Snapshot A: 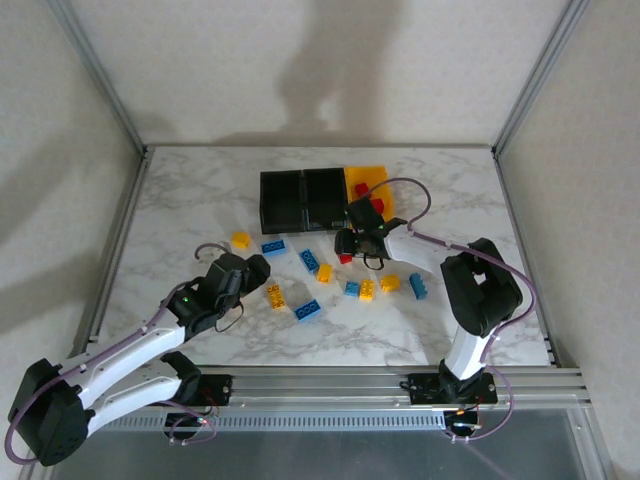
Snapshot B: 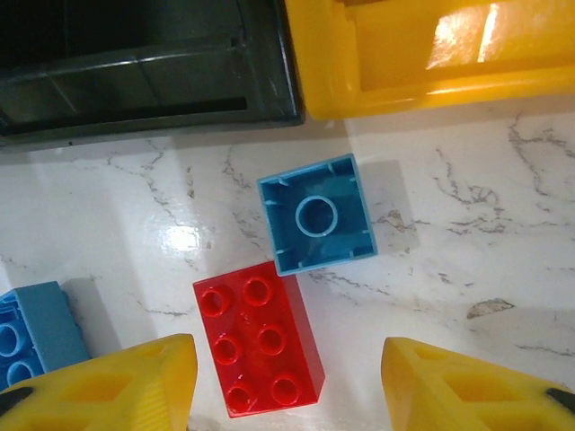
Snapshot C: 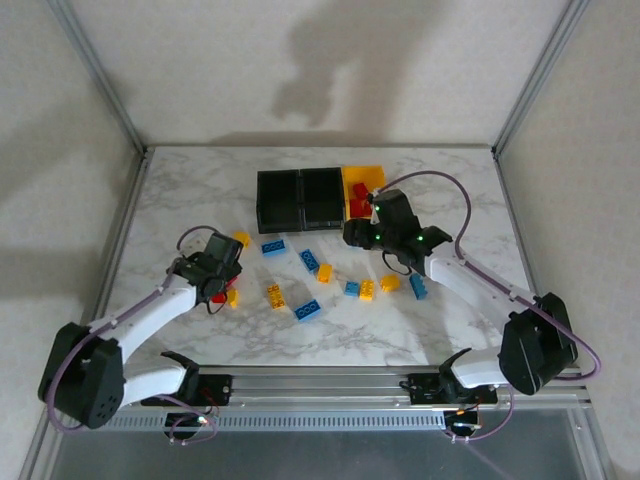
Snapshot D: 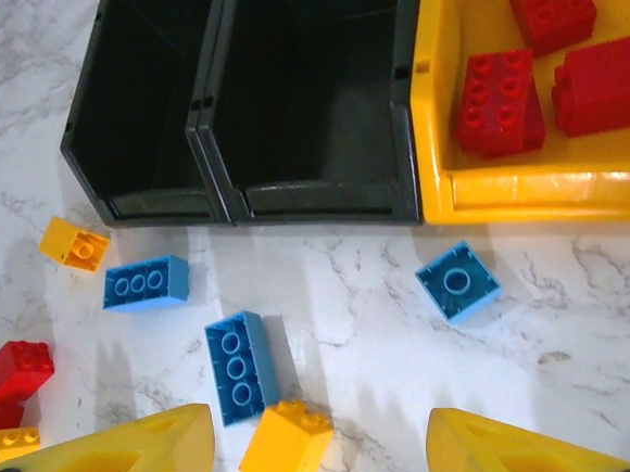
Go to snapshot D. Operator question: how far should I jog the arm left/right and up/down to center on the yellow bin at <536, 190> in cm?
9.9 right, 2.1 up
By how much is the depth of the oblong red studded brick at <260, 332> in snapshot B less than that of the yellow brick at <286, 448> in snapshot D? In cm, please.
11.1
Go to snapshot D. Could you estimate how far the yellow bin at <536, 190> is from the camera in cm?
19.7
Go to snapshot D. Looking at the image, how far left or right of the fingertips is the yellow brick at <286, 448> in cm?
1.8 left
